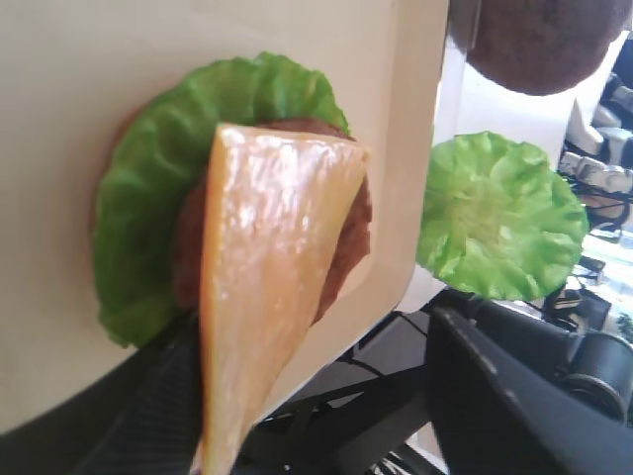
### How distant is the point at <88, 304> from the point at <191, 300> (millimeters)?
42 mm

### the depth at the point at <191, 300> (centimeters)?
14.6 cm

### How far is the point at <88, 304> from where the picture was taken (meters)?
0.162 m

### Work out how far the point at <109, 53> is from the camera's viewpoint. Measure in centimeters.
14.3 cm

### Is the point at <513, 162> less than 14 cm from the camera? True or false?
false

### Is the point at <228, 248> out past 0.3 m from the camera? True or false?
false

